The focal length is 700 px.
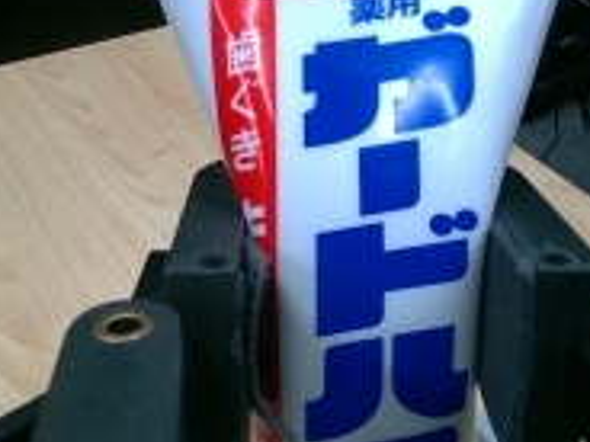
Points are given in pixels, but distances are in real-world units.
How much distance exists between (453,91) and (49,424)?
5.1cm

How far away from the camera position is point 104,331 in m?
0.069

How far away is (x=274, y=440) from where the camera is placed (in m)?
0.091

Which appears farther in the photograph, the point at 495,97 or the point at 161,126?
the point at 161,126

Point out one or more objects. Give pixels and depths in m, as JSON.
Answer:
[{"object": "tube", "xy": [370, 193], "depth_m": 0.079}]

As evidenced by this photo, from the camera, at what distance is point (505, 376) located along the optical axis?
8.1 centimetres

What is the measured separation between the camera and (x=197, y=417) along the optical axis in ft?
0.257

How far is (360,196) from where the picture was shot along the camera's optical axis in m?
0.079

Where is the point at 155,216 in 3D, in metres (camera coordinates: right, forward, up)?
(-0.084, 0.423, 0.003)

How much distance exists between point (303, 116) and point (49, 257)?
0.346 m

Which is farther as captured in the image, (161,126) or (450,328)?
(161,126)

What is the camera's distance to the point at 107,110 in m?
0.499

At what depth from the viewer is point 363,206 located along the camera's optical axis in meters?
0.080

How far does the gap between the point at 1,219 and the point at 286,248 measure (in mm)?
372

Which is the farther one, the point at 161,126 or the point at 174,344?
the point at 161,126

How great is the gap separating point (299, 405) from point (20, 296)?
0.318 meters

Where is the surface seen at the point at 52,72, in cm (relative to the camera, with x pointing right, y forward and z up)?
(-18.7, 52.8, 11.5)

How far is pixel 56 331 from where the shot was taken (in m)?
0.357
